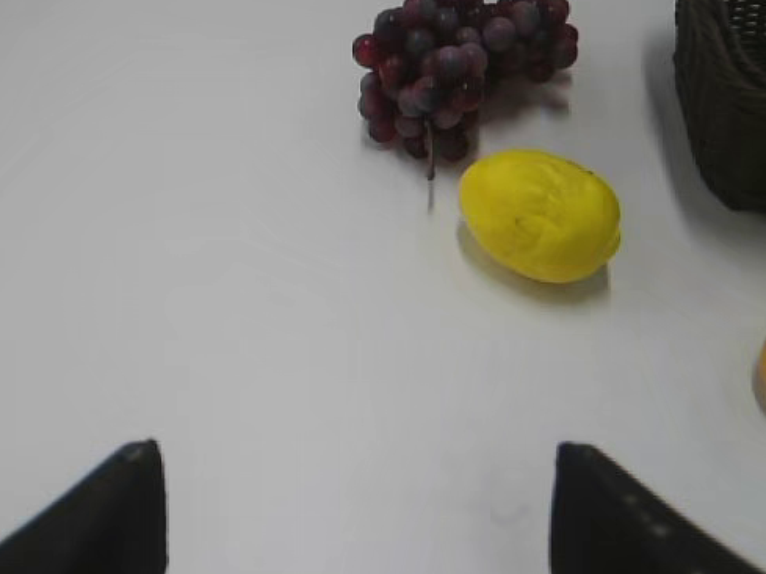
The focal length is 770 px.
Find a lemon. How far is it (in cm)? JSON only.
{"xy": [541, 215], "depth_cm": 37.8}
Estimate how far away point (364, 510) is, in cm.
35.9
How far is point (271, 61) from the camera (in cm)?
53.5
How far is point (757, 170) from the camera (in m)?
0.41
